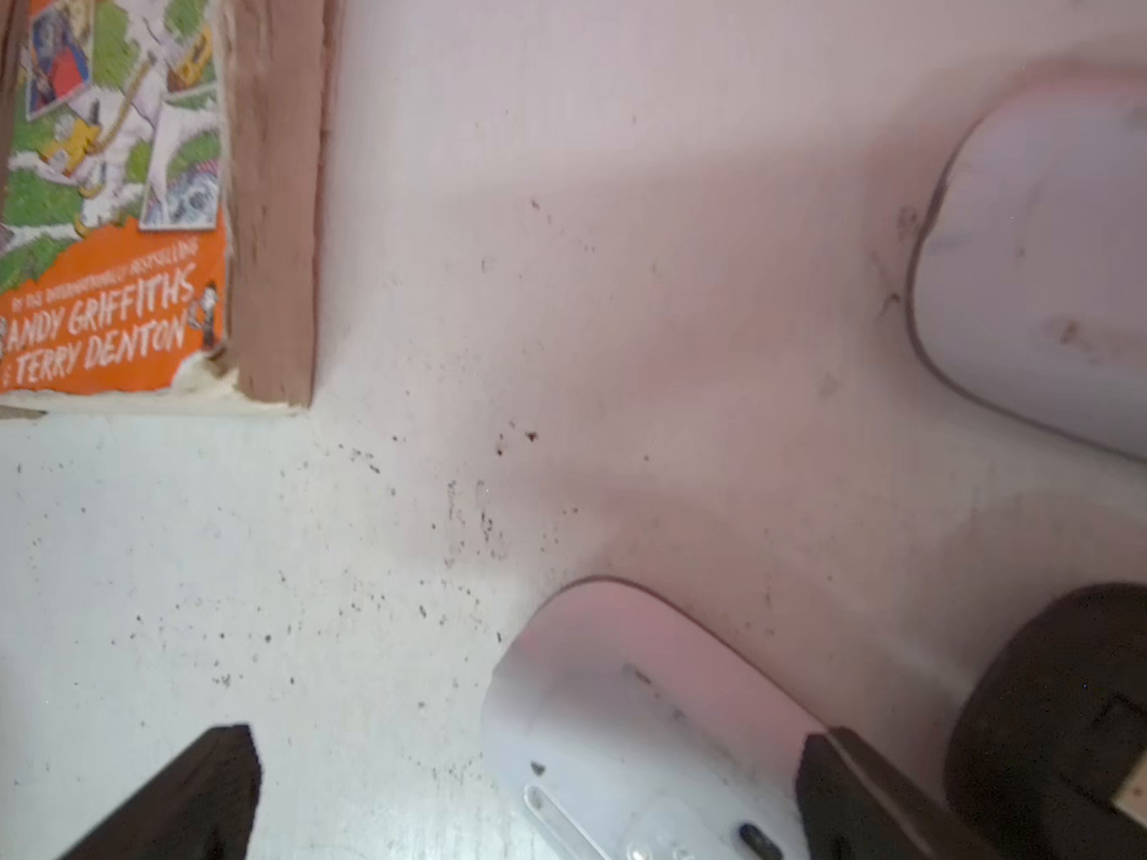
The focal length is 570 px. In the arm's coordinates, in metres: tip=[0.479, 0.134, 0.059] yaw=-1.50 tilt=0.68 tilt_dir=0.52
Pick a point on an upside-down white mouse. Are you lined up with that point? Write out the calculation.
Upside-down white mouse: pixel (641, 766)
Where the gripper would land if lowered straight down: (579, 718)
Error right in the picture ~ 0.013 m
Error up in the picture ~ -0.007 m
Picture right, in the arm's axes = (cos(yaw), sin(yaw)) = (cos(-1.50), sin(-1.50)) = (0.071, -0.997)
Picture up, in the arm's axes = (-sin(yaw), cos(yaw)) = (0.997, 0.071)
Move = error right * picture right + error up * picture up = 0.013 * (0.071, -0.997) + (-0.007) * (0.997, 0.071) = (-0.006, -0.013) m
Target = tip + move = (0.479, 0.134) + (-0.006, -0.013) = (0.473, 0.121) m
Distance to move = sqrt((-0.006)**2 + (-0.013)**2) = 0.014 m
Lined up (within 0.02 m)? 0.014 < 0.02, so yes
